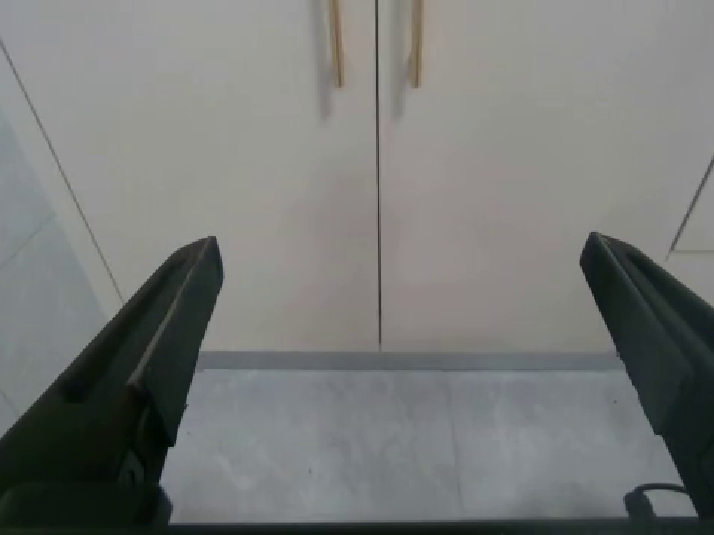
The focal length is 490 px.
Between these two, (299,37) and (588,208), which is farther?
(588,208)

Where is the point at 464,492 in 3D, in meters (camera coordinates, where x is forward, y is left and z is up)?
(0.725, -0.164, -0.345)

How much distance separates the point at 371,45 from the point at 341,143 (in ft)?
0.383

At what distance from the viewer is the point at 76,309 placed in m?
0.708

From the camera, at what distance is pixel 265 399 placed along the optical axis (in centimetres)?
87.0

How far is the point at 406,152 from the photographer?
23.05 inches

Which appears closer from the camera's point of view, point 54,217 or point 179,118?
point 179,118

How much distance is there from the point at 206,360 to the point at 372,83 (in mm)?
604

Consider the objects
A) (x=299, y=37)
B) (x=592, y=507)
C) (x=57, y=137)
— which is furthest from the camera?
(x=592, y=507)

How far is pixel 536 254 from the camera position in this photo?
2.209ft

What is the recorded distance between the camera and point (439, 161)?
1.938 ft

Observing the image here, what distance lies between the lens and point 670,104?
53.2 centimetres

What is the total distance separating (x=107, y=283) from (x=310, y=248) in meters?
0.320

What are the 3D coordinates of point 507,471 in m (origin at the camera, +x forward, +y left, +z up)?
(0.748, -0.237, -0.323)

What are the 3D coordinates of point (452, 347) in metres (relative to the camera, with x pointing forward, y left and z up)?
(0.801, -0.159, -0.133)

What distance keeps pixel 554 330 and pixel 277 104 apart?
21.30 inches

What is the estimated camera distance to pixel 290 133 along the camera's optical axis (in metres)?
0.577

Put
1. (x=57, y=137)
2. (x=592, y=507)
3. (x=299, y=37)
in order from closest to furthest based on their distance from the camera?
(x=299, y=37) → (x=57, y=137) → (x=592, y=507)

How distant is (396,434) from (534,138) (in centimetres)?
51.7

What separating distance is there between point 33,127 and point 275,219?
30.7cm

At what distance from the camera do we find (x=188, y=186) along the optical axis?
2.055ft

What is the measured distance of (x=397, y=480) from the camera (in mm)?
746

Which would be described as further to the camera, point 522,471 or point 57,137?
point 522,471
